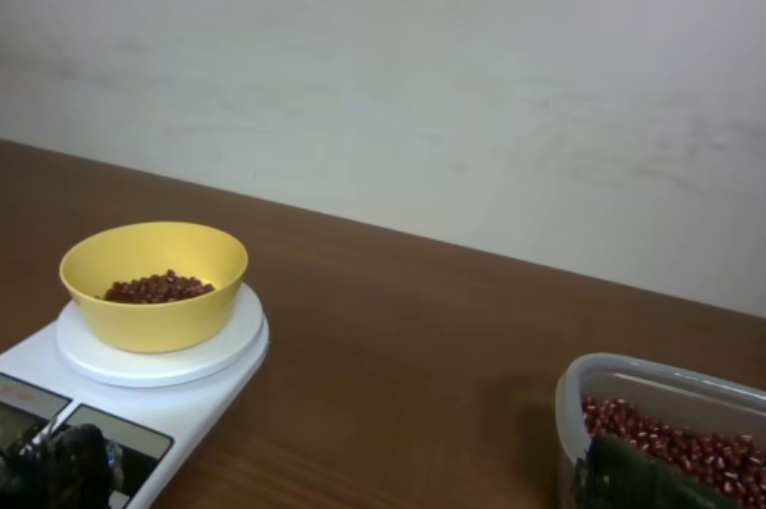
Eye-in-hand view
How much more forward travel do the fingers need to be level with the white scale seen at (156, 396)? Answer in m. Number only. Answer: 0.175
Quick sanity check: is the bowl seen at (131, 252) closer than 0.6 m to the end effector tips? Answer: yes
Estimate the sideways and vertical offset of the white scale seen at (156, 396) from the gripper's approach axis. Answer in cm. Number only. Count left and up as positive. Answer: [12.1, -12.6]
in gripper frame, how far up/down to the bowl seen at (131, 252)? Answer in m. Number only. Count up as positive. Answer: -0.071
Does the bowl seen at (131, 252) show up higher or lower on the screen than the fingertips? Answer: higher
